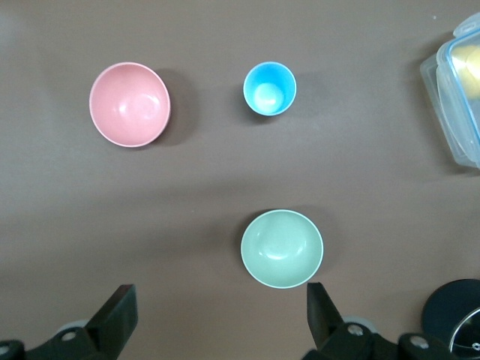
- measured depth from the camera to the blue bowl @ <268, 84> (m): 0.495
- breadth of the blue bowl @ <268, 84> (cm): 8.1
